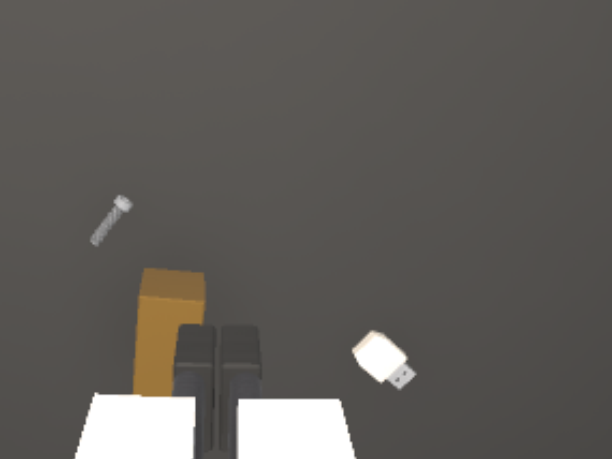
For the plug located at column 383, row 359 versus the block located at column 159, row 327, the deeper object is the plug.
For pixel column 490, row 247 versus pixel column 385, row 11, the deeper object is pixel column 490, row 247.
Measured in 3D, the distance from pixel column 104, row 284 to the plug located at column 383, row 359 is 143 mm.
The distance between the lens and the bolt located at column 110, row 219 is 288 mm.
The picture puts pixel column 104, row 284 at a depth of 303 mm.
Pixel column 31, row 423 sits 320 mm from the camera.
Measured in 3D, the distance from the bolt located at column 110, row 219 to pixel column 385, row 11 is 155 mm.
